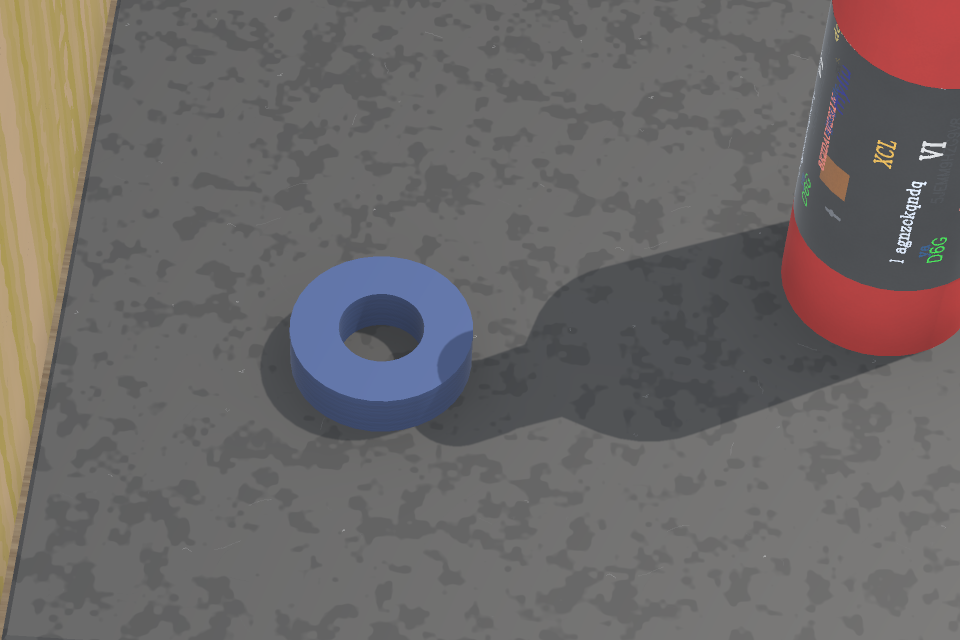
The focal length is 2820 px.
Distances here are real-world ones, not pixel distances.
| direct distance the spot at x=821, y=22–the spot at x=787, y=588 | 284mm |
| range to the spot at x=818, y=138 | 1020mm |
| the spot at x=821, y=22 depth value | 1186mm |
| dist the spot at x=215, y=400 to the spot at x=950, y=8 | 312mm |
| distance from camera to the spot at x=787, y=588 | 1011mm |
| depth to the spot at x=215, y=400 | 1054mm |
